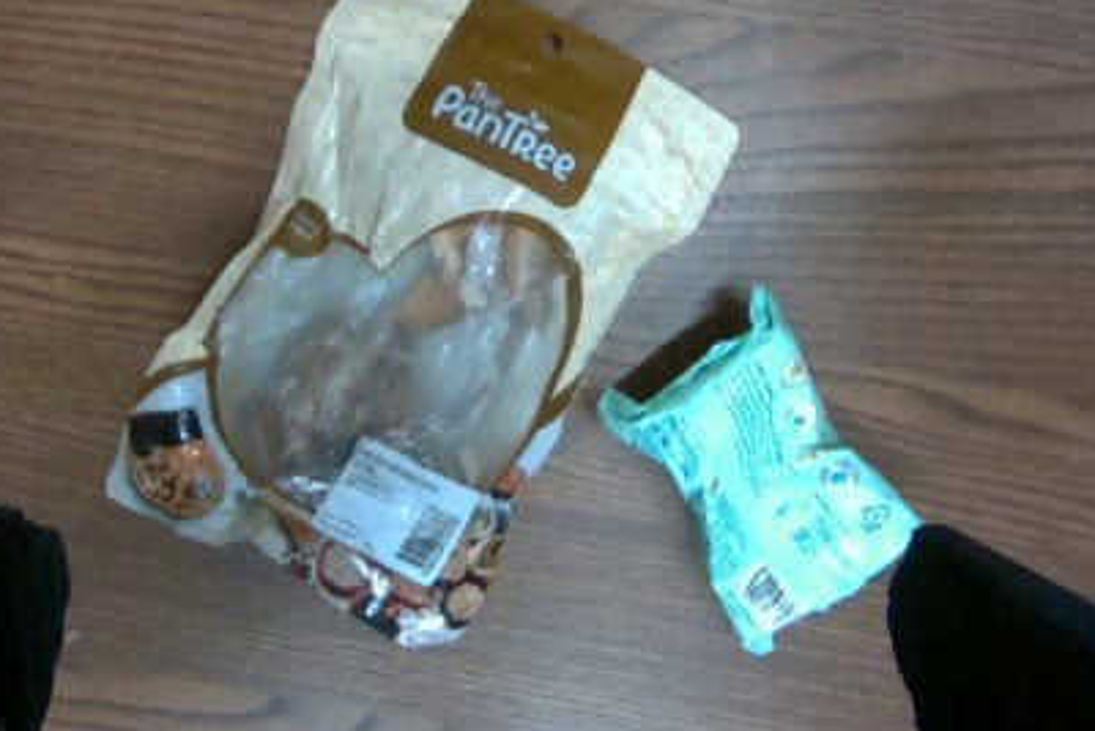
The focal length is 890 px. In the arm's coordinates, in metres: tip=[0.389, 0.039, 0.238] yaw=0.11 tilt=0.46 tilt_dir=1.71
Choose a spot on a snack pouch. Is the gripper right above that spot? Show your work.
Snack pouch: at (505, 162)
Where the gripper would land: (475, 346)
Gap right in the image ~ 0.010 m
Gap up in the image ~ 0.063 m
Image right, in the arm's axes = (cos(yaw), sin(yaw)) = (cos(0.11), sin(0.11)) = (0.994, 0.110)
Image up, in the arm's axes = (-sin(yaw), cos(yaw)) = (-0.110, 0.994)
Move = gap right * image right + gap up * image up = 0.010 * (0.994, 0.110) + 0.063 * (-0.110, 0.994) = (0.003, 0.064) m
Goal = tip + move = (0.389, 0.039) + (0.003, 0.064) = (0.392, 0.103) m
Length of the move = sqrt(0.003**2 + 0.064**2) = 0.064 m
Lined up (within 0.02 m)? 0.064 >= 0.02, so no
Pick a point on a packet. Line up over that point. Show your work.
Packet: at (808, 524)
Where the gripper would land: (475, 346)
Gap right in the image ~ 0.118 m
Gap up in the image ~ -0.062 m
Image right, in the arm's axes = (cos(yaw), sin(yaw)) = (cos(0.11), sin(0.11)) = (0.994, 0.110)
Image up, in the arm's axes = (-sin(yaw), cos(yaw)) = (-0.110, 0.994)
Move = gap right * image right + gap up * image up = 0.118 * (0.994, 0.110) + (-0.062) * (-0.110, 0.994) = (0.124, -0.049) m
Goal = tip + move = (0.389, 0.039) + (0.124, -0.049) = (0.513, -0.010) m
Length of the move = sqrt(0.124**2 + (-0.049)**2) = 0.133 m
Lined up already (within 0.02 m)? 0.133 >= 0.02, so no
